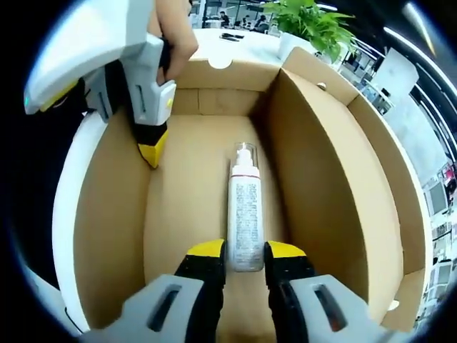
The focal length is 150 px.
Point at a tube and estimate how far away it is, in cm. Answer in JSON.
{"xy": [245, 235], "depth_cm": 11.0}
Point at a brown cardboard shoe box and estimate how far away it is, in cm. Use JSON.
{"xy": [341, 189], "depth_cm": 8.4}
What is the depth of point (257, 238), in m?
0.110
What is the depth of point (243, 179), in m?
0.135
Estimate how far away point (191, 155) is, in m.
0.173
